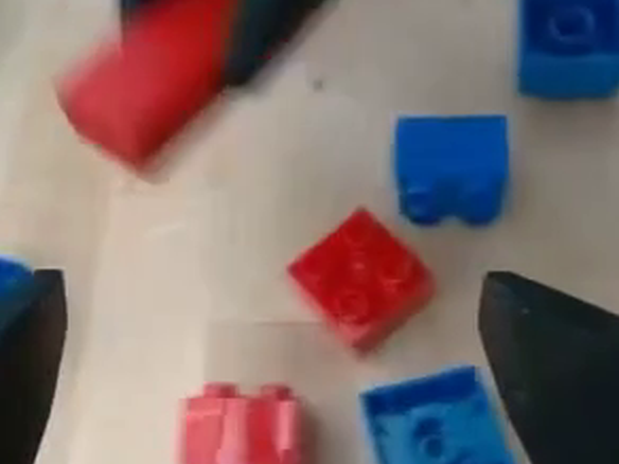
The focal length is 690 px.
Camera-wise, pixel x=181, y=215 or pixel x=388, y=441, which is closer?
Answer:
pixel x=388, y=441
Camera distance of pixel x=244, y=378, in mm? Number only.
Answer:
222
From the camera, how far is pixel x=145, y=202, in mm? Number only.
Answer:
255
From where this photo was taken, how far away is pixel x=20, y=43, in mm? Number only.
Answer:
301
Let me check the distance from pixel x=244, y=378 to pixel x=232, y=251. I need it in mm. Number only.
Answer:
45
i need the depth for pixel x=232, y=251
I need it in mm. Number only.
Answer:
241
Check whether the distance from the camera to pixel x=172, y=280 exceeds 430 millimeters. Yes or no?
Answer:
No.
